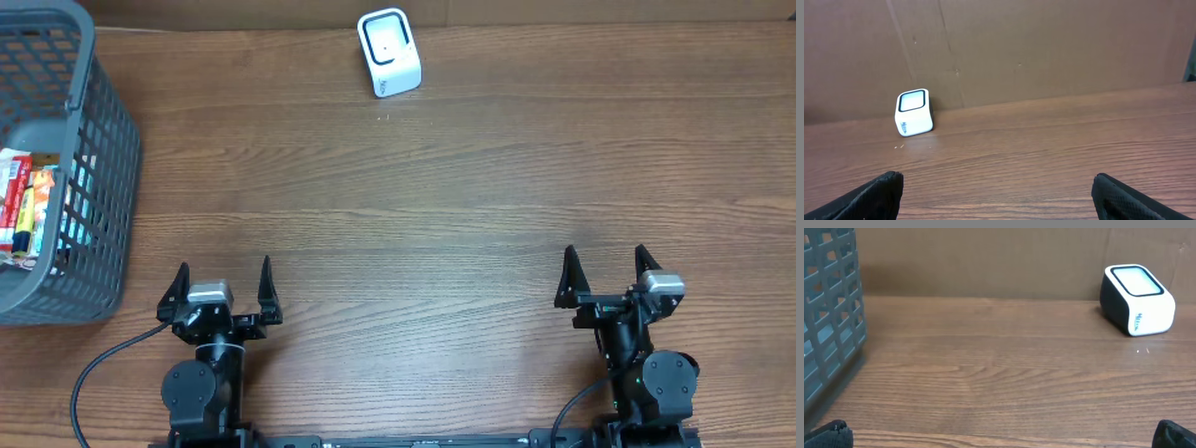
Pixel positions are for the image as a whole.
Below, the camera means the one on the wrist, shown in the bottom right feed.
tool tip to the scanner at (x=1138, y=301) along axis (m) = 0.36
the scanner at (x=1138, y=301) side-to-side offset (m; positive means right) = 0.23
